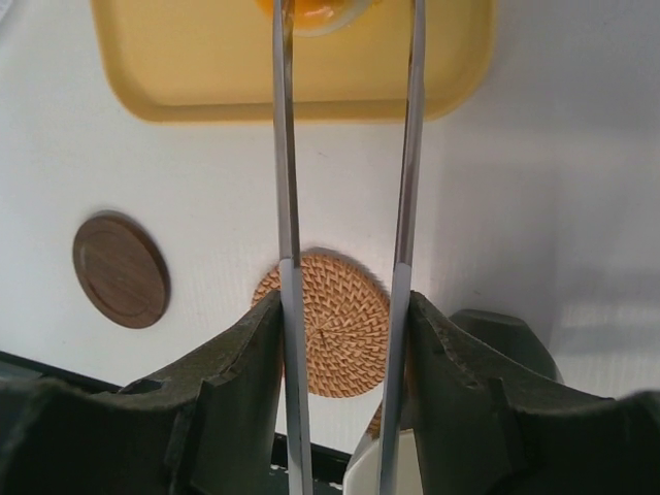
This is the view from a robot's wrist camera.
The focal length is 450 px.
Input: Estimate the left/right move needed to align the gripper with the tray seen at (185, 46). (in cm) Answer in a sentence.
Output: The left/right displacement of the tray seen at (185, 46) relative to the tool tip is 9.1 cm left.
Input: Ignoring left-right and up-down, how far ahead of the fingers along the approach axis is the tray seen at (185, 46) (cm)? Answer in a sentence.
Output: Along the tool axis, the tray seen at (185, 46) sits beyond the tool tip by 16.2 cm.
